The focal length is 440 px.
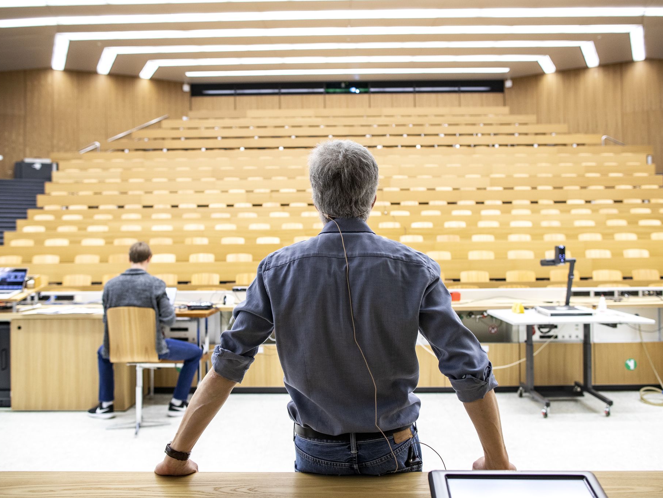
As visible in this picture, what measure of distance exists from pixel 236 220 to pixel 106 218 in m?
1.72

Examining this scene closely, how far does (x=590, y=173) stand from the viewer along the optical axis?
21.9 ft

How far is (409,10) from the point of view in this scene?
7.04 meters

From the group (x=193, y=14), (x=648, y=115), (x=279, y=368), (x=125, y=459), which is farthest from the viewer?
(x=648, y=115)

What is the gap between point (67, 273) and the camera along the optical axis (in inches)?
174

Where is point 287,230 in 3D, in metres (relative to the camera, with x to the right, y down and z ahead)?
(-0.51, -0.22, 5.13)

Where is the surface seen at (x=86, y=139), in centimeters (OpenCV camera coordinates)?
(-502, -224, 913)

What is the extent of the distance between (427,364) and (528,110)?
861cm

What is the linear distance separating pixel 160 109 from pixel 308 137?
374cm

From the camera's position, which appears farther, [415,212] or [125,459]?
[415,212]

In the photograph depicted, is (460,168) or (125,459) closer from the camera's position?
(125,459)

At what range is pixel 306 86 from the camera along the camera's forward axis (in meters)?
10.1

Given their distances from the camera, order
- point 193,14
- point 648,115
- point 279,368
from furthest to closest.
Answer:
point 648,115
point 193,14
point 279,368

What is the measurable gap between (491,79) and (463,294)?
330 inches

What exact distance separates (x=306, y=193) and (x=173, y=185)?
6.60ft

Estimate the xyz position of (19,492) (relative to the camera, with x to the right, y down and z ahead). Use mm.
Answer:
(-449, 350, 642)

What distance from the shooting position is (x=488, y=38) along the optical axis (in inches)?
313

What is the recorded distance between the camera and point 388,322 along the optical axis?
2.20 feet

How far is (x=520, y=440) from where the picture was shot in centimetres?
222

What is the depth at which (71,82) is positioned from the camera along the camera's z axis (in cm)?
909

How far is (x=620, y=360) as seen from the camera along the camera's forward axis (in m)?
3.03

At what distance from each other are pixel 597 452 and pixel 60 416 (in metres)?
2.97

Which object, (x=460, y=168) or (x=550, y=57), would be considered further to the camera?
(x=550, y=57)
